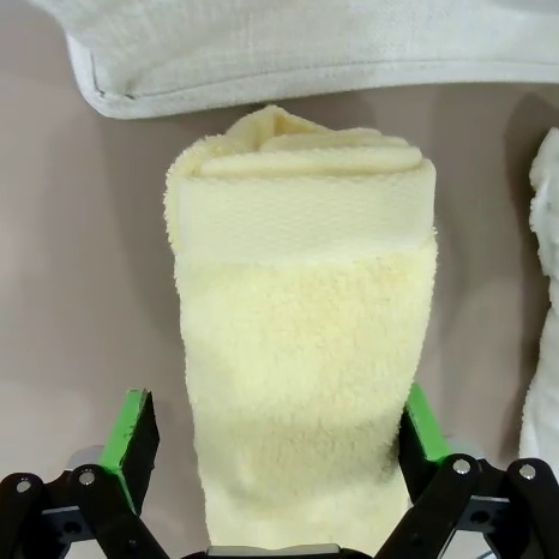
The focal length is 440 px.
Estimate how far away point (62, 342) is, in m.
0.161
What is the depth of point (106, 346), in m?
0.164
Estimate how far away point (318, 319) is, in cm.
9.6
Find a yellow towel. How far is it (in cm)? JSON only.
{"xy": [302, 222], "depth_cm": 8.9}
